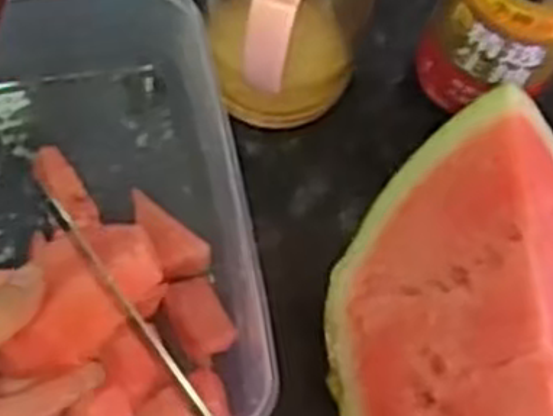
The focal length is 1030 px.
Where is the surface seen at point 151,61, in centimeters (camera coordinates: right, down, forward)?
(-6.7, -7.9, 55.1)

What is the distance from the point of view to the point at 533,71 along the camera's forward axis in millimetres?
505

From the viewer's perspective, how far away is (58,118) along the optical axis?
540 millimetres

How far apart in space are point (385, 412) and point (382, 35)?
23.0 centimetres

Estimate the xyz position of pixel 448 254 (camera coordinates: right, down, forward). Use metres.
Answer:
(0.075, 0.020, 0.464)

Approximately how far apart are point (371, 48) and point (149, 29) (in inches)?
5.00

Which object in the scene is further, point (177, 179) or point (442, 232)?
point (177, 179)

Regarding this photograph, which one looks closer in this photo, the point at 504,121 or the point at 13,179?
the point at 504,121

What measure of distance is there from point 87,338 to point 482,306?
0.554 ft

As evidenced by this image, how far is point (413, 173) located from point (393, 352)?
87 mm

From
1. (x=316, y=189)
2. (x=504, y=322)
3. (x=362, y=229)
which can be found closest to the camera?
(x=504, y=322)

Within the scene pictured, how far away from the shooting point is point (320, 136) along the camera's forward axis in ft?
1.84

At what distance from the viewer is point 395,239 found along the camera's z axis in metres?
0.48

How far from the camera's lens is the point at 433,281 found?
463 millimetres

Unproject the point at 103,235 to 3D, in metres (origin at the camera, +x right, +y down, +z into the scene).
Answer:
(-0.070, 0.011, 0.414)

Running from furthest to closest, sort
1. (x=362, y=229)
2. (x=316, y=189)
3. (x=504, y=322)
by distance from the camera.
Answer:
1. (x=316, y=189)
2. (x=362, y=229)
3. (x=504, y=322)

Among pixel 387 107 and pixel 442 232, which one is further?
pixel 387 107

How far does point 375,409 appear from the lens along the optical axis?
46.0 cm

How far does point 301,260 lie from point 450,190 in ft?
0.30

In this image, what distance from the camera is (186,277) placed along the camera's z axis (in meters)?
0.51

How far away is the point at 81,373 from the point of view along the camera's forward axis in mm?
387

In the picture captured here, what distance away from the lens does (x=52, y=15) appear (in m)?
0.53

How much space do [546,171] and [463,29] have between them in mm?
77
